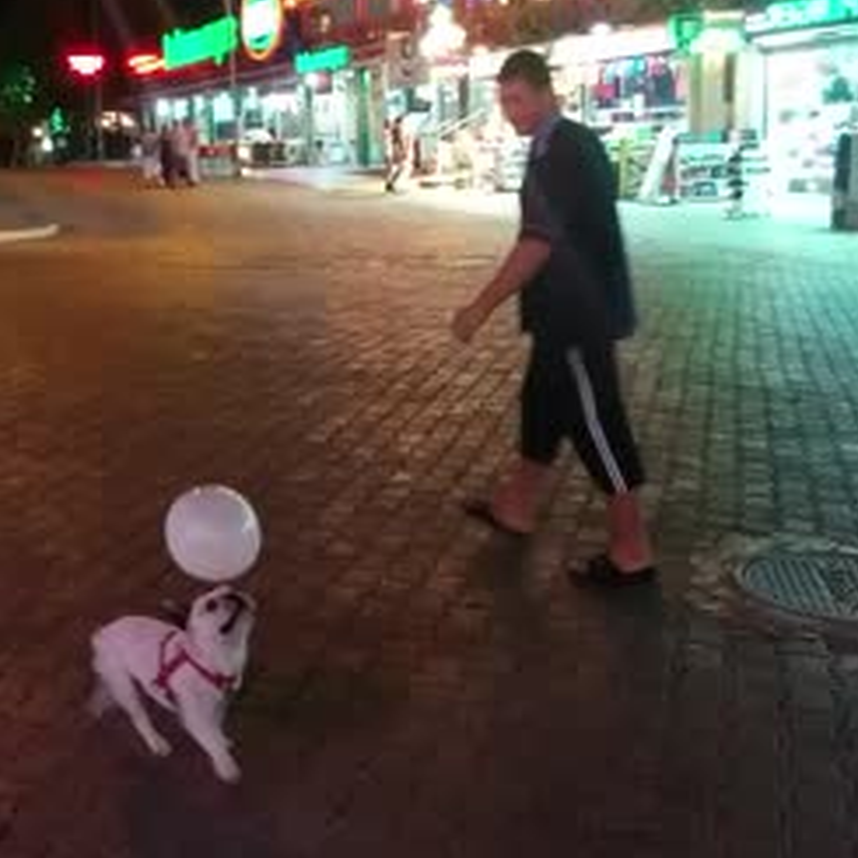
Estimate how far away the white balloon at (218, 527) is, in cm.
425.4
